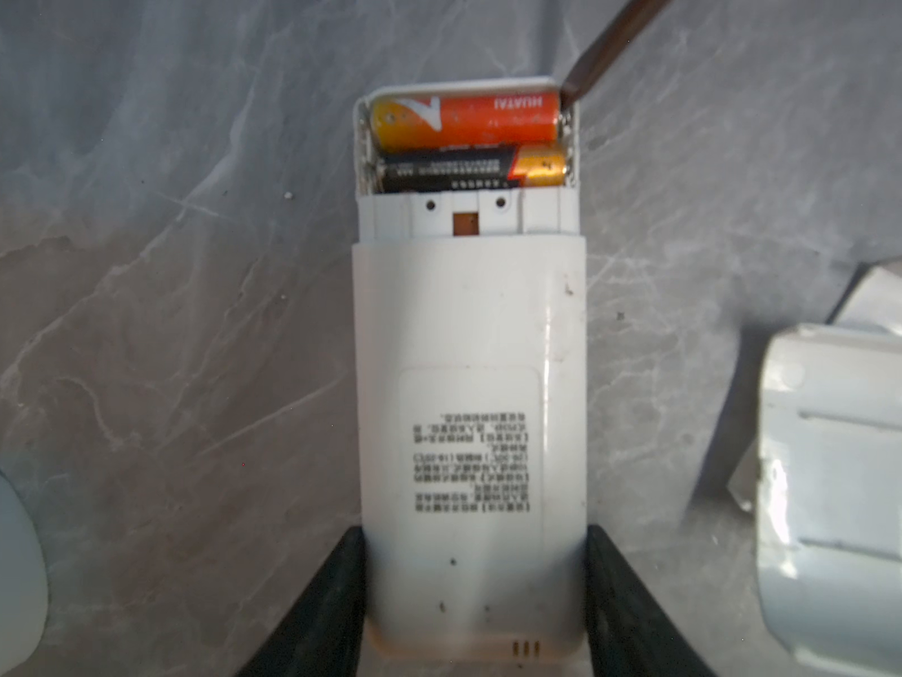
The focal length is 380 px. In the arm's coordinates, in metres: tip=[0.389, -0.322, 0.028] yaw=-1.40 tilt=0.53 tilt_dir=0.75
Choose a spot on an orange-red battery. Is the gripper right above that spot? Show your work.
Orange-red battery: pixel (416, 123)
Where the gripper would land: (472, 551)
Gap right in the image ≈ -0.011 m
Gap up in the image ≈ 0.095 m
Image right, in the arm's axes = (cos(yaw), sin(yaw)) = (cos(-1.40), sin(-1.40)) = (0.170, -0.985)
Image up, in the arm's axes = (-sin(yaw), cos(yaw)) = (0.985, 0.170)
Move = gap right × image right + gap up × image up = -0.011 × (0.170, -0.985) + 0.095 × (0.985, 0.170) = (0.092, 0.027) m
Target = tip + move = (0.389, -0.322) + (0.092, 0.027) = (0.481, -0.295) m
Length of the move = √(0.092² + 0.027²) = 0.096 m
Lined up (within 0.02 m)? 0.096 ≥ 0.02, so no
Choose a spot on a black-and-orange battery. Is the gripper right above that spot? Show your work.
Black-and-orange battery: pixel (529, 165)
Where the gripper would land: (472, 551)
Gap right in the image ≈ 0.015 m
Gap up in the image ≈ 0.086 m
Image right, in the arm's axes = (cos(yaw), sin(yaw)) = (cos(-1.40), sin(-1.40)) = (0.170, -0.985)
Image up, in the arm's axes = (-sin(yaw), cos(yaw)) = (0.985, 0.170)
Move = gap right × image right + gap up × image up = 0.015 × (0.170, -0.985) + 0.086 × (0.985, 0.170) = (0.087, 0.000) m
Target = tip + move = (0.389, -0.322) + (0.087, 0.000) = (0.476, -0.322) m
Length of the move = √(0.087² + 0.000²) = 0.087 m
Lined up (within 0.02 m)? 0.087 ≥ 0.02, so no
